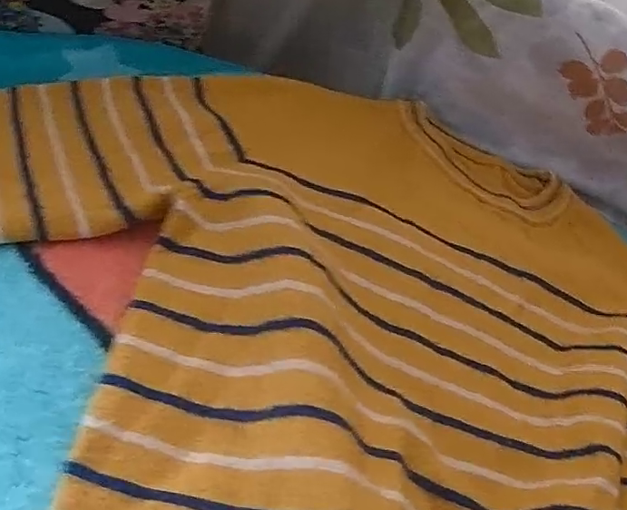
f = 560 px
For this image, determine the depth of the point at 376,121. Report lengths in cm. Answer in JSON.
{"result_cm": 40.4}
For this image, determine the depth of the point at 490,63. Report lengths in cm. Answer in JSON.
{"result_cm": 40.5}
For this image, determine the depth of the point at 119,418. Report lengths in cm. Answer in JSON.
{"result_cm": 19.3}
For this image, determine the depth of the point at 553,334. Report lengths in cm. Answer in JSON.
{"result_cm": 31.2}
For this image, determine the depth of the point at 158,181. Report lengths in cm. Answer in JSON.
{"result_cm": 28.8}
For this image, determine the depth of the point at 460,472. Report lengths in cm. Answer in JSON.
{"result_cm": 22.8}
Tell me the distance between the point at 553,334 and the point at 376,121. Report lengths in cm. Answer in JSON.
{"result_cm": 19.5}
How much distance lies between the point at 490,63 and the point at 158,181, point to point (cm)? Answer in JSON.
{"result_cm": 27.3}
